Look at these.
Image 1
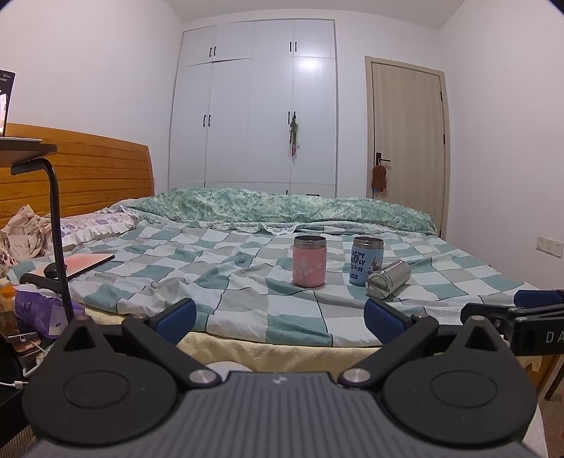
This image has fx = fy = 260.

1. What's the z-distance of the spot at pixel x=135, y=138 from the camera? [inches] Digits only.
73.2
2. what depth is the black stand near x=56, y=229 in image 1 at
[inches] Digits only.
11.6
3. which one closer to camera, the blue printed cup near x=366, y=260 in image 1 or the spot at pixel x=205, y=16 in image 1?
blue printed cup near x=366, y=260 in image 1
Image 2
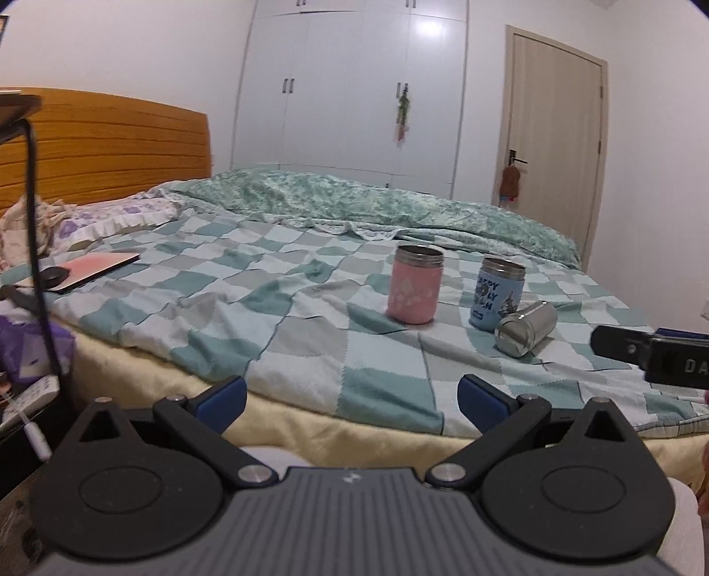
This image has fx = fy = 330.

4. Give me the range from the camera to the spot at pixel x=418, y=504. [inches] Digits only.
2.0
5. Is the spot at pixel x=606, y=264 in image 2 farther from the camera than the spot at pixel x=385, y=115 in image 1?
No
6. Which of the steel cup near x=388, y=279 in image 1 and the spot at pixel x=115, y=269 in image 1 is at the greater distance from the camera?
spot at pixel x=115, y=269 in image 1
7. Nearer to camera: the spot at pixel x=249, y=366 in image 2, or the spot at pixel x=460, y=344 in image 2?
spot at pixel x=249, y=366 in image 2
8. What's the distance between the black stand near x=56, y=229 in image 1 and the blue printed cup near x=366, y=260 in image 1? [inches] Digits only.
24.0
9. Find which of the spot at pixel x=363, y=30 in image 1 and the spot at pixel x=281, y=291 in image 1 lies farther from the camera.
spot at pixel x=363, y=30 in image 1
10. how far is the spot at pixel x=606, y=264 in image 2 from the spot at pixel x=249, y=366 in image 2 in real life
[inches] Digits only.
94.6
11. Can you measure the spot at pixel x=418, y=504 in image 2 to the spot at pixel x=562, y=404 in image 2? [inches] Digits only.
13.8
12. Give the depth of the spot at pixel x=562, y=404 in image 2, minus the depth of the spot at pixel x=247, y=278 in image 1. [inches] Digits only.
-11.9
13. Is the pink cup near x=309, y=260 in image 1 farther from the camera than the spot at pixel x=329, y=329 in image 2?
Yes
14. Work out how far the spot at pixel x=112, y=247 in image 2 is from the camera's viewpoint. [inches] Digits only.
28.1
